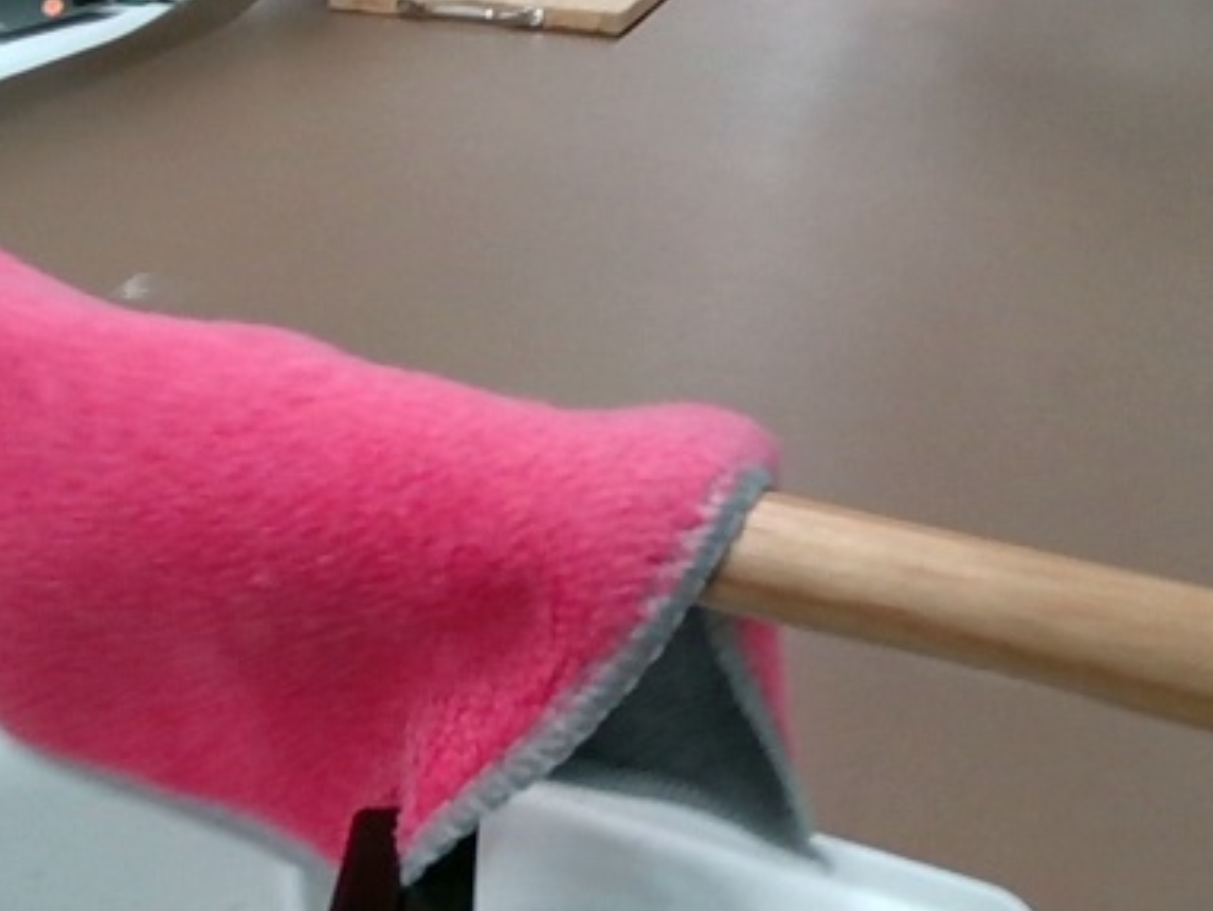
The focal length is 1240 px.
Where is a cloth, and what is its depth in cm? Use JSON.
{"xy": [265, 576], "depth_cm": 15.5}
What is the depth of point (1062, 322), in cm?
49.8
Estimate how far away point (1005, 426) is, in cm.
42.4
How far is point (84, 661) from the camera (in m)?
0.168
